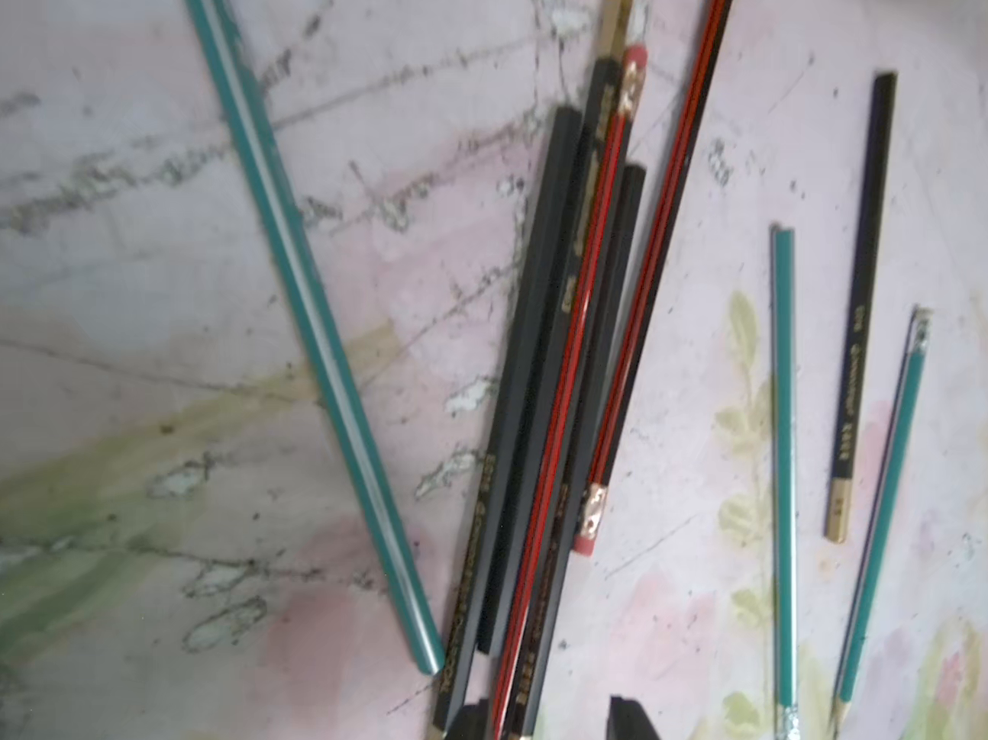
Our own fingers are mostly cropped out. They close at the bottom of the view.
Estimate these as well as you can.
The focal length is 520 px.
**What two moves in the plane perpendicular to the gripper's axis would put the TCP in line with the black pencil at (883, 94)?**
Right 0.135 metres; up 0.112 metres

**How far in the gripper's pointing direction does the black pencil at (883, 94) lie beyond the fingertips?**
Approx. 0.182 metres

